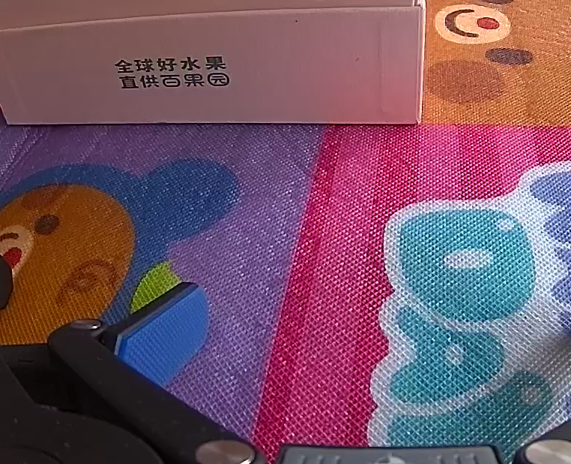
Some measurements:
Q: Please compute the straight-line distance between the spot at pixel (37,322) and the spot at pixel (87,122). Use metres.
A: 0.108 m
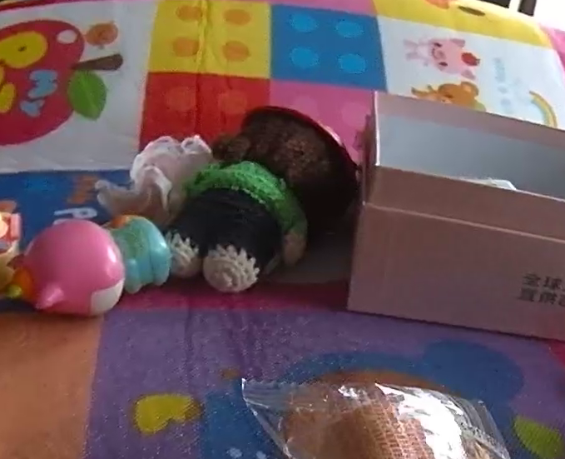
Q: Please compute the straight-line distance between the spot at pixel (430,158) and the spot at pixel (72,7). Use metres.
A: 0.342 m
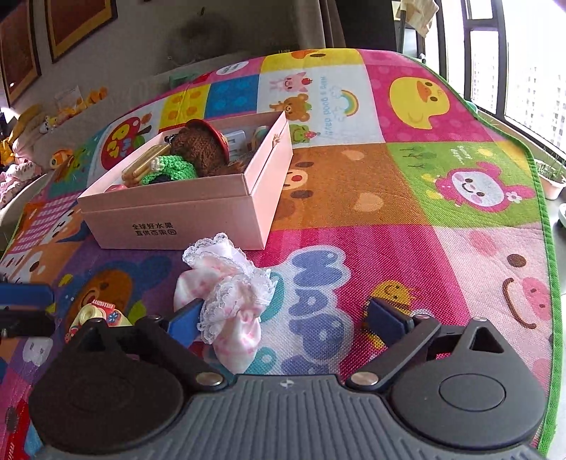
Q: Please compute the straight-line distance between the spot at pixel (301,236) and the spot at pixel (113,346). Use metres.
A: 0.173 m
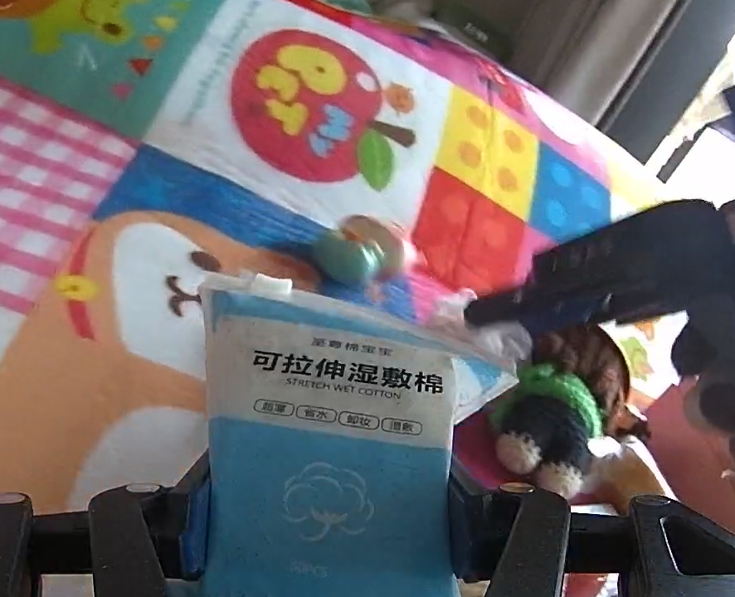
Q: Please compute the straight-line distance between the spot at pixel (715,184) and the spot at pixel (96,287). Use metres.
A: 3.312 m
